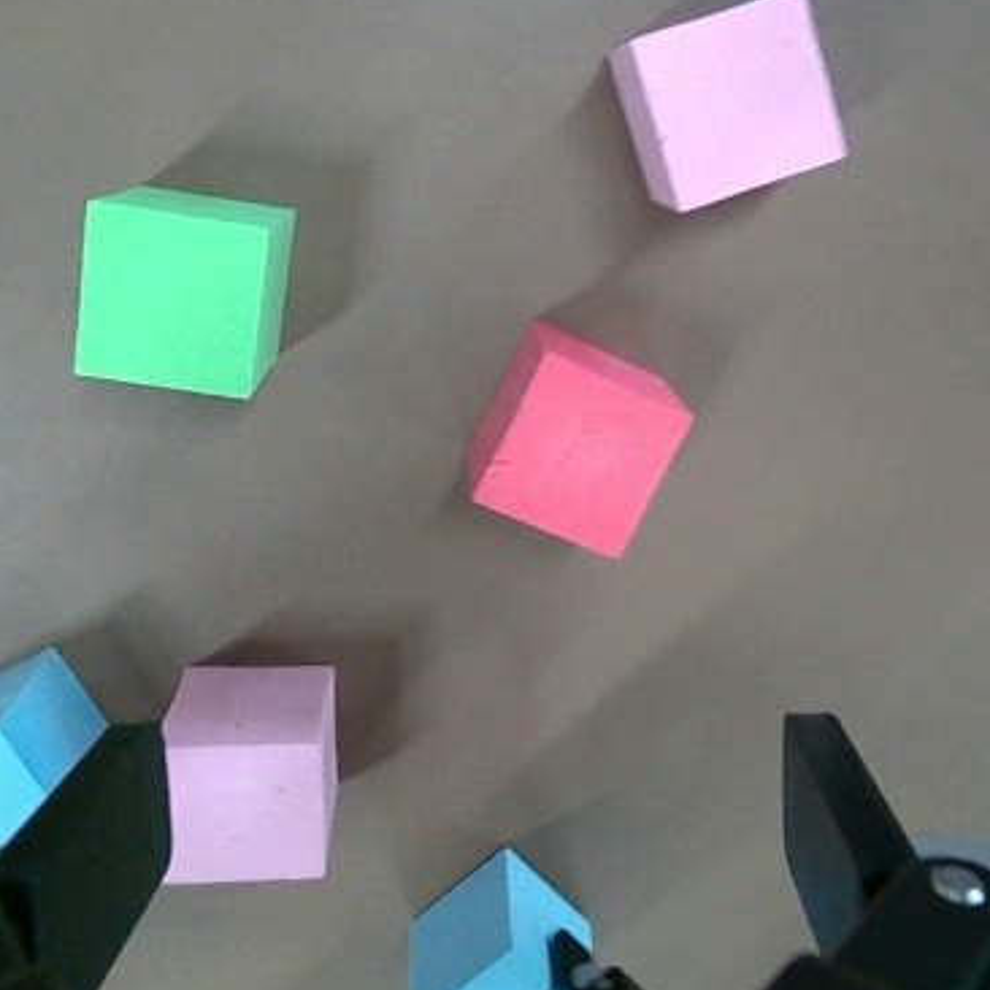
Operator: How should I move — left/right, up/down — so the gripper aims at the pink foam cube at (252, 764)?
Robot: left: 9.8 cm, down: 12.1 cm
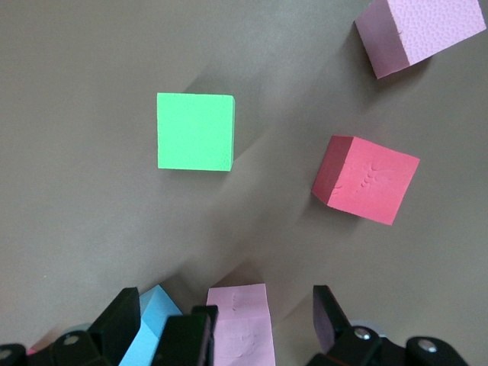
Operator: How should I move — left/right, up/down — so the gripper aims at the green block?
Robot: left: 2.8 cm, up: 10.0 cm
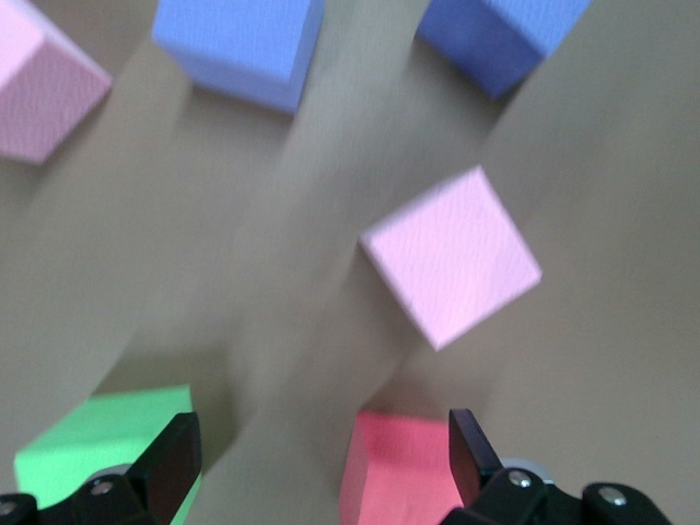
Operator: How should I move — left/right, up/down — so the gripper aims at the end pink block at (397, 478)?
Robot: right: 3.3 cm, down: 5.0 cm
